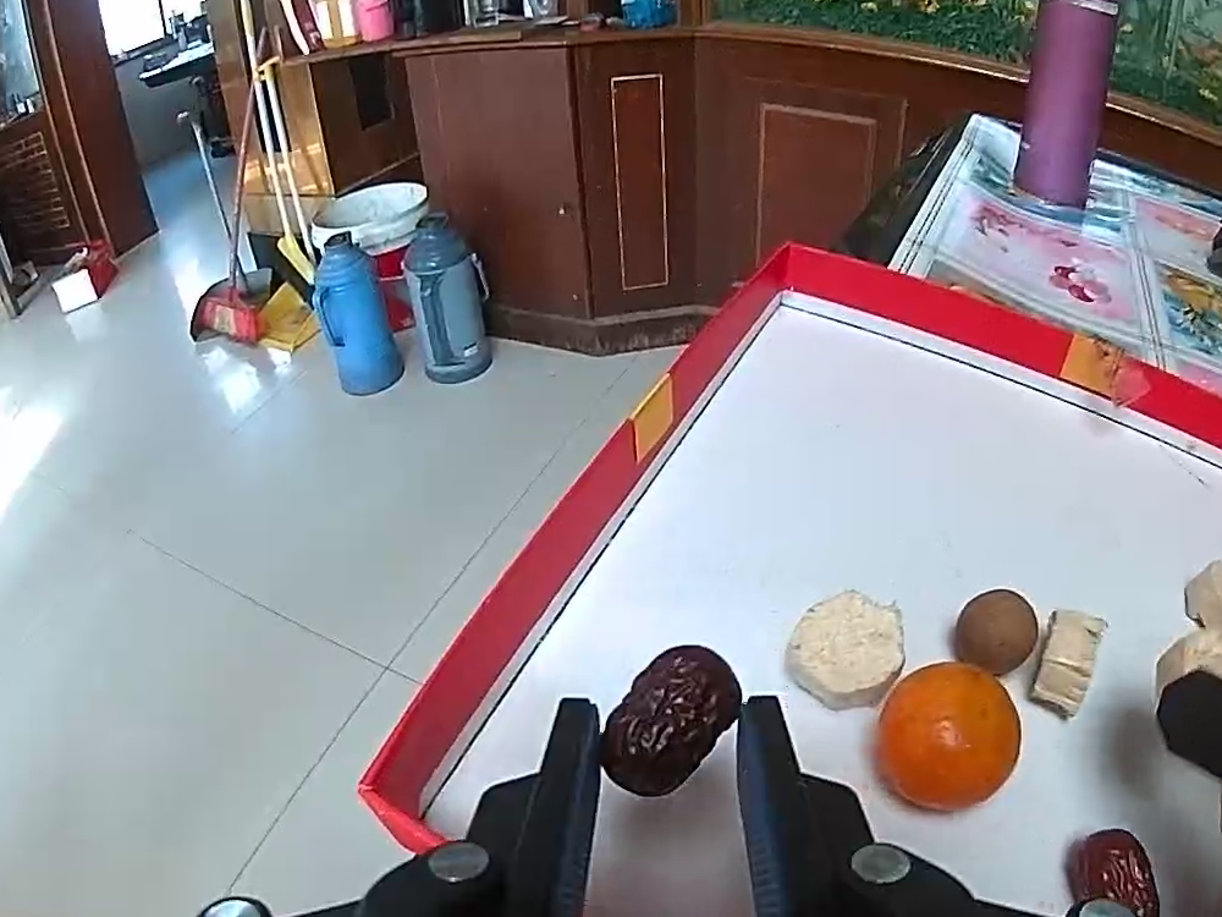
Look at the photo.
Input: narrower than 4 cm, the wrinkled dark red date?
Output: Yep
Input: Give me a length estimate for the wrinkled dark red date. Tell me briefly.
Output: I'd put the wrinkled dark red date at 3 cm.
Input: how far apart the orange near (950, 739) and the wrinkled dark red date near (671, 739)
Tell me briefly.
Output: About 6 cm.
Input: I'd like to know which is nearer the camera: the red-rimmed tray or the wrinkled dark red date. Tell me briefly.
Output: That's the wrinkled dark red date.
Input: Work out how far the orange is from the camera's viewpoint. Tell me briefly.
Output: 14 cm or so.
